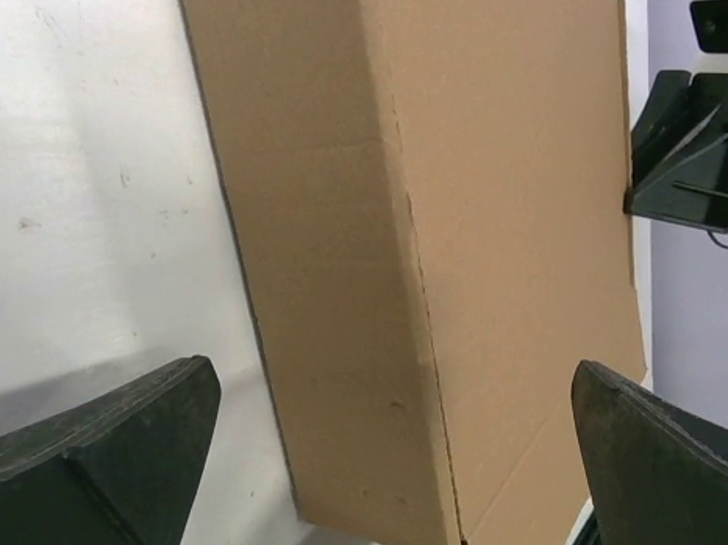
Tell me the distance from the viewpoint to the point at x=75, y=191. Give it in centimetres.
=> 15.6
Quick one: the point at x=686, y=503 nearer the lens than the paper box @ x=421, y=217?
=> Yes.
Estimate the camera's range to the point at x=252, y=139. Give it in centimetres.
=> 17.6
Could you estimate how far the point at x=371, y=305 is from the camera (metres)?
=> 0.166
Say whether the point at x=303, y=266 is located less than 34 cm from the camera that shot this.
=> Yes.
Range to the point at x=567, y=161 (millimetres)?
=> 264
